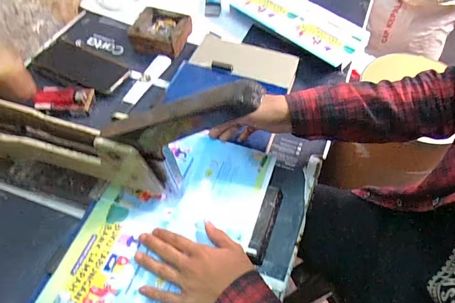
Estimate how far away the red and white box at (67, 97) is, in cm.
57.2
